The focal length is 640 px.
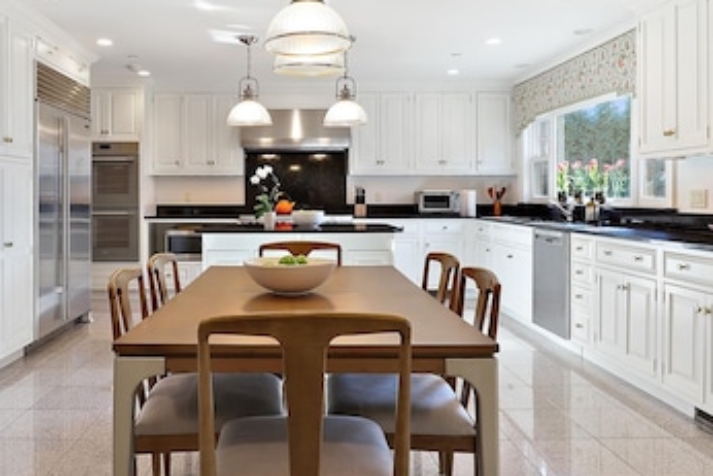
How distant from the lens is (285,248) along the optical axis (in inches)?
146

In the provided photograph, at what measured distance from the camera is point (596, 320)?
14.6 feet

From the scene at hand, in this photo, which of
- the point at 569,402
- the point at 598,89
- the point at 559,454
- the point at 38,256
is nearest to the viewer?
the point at 559,454

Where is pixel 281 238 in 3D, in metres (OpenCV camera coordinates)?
(-0.53, -0.01, 4.44)

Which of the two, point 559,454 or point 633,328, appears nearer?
point 559,454

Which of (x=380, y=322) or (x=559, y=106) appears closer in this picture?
(x=380, y=322)

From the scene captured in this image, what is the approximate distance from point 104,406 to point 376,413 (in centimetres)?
196

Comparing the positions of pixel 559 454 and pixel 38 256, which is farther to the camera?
pixel 38 256

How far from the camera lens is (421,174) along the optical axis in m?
7.60

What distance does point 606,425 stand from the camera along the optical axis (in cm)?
346

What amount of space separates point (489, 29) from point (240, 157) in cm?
342

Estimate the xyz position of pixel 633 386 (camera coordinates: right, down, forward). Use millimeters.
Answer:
(1621, 859, 4106)

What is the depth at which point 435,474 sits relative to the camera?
2.76 metres

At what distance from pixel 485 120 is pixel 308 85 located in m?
2.11

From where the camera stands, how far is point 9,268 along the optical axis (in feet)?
13.5

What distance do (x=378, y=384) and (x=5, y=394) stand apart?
252 centimetres

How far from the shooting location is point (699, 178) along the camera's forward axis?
4.42 m

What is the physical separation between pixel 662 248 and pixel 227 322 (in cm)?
297

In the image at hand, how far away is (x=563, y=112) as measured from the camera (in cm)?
648

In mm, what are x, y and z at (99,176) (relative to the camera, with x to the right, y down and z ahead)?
(-2884, -697, 6931)

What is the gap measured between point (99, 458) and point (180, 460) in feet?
1.15

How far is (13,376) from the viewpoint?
402cm

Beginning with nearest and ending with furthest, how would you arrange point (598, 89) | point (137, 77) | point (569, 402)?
point (569, 402)
point (598, 89)
point (137, 77)
